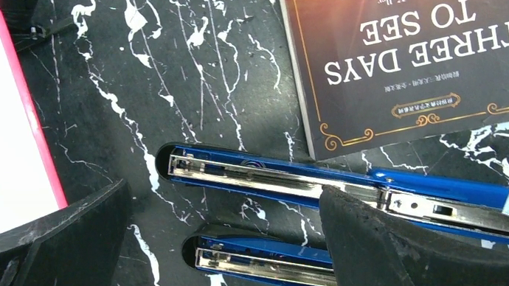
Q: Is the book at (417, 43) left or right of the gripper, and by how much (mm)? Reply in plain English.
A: 115 millimeters right, more or less.
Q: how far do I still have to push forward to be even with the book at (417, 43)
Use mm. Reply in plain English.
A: Roughly 88 millimeters ahead of the tips.
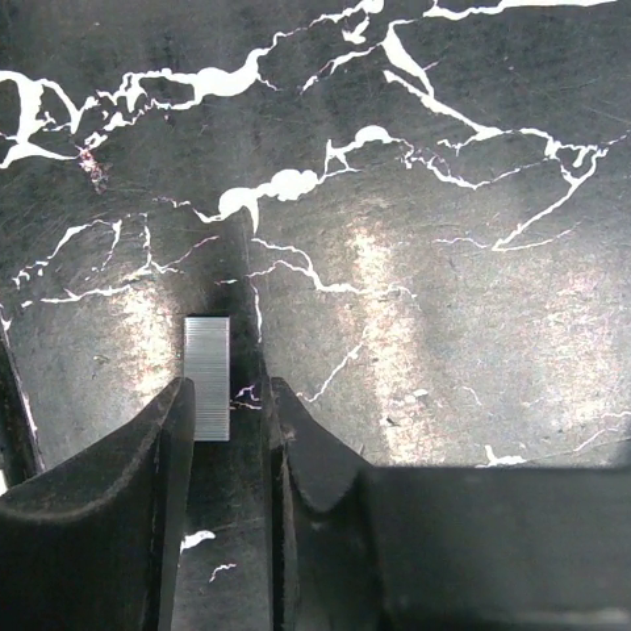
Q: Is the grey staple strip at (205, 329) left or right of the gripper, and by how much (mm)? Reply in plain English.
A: 6 millimeters left, more or less.
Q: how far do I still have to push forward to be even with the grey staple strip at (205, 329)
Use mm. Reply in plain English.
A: Roughly 21 millimeters ahead of the tips.
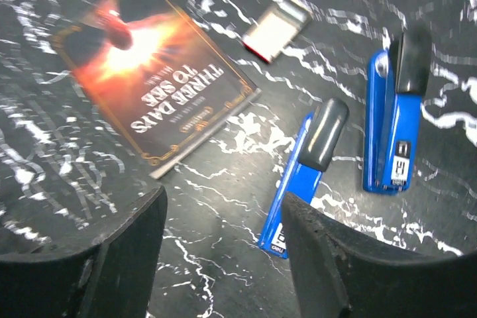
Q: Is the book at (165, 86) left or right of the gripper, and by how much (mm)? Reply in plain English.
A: 63 millimeters left, more or less.
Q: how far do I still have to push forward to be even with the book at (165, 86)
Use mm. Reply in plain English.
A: Roughly 178 millimeters ahead of the tips.
